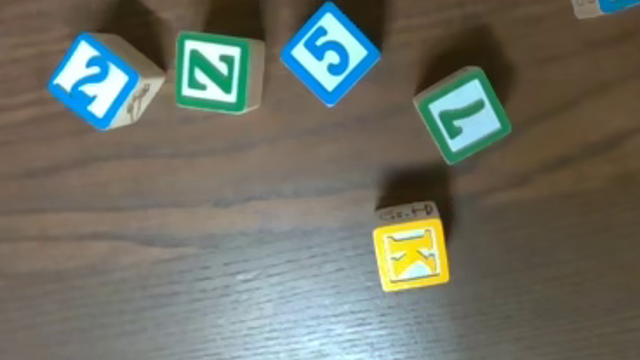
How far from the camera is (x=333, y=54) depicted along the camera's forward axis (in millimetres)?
230

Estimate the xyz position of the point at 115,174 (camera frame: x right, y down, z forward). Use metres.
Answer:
(-0.098, -0.002, 0.283)

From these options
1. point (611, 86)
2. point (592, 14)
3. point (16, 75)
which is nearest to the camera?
point (592, 14)

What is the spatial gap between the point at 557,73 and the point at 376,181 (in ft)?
0.313

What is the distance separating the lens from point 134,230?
0.288 m

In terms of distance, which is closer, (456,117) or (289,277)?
(456,117)

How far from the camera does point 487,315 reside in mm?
277

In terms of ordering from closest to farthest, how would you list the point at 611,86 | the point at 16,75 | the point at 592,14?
the point at 592,14 → the point at 611,86 → the point at 16,75

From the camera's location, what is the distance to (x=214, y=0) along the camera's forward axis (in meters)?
0.261

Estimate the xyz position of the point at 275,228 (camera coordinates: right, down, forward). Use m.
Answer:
(-0.021, 0.024, 0.280)

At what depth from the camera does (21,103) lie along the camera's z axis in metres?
0.280

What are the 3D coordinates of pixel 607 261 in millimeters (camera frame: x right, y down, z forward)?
(142, 40, 265)

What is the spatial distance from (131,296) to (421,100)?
0.179 metres

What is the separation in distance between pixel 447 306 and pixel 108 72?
0.189 m

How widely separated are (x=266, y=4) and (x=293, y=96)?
1.62 inches

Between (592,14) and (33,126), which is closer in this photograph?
(592,14)

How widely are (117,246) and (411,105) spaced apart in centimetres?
16.2

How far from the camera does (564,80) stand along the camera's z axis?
0.823ft

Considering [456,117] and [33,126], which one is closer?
[456,117]

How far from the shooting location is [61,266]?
0.296m

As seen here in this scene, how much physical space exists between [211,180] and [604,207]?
0.189 m

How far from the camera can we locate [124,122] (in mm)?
263

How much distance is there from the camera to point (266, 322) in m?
0.291
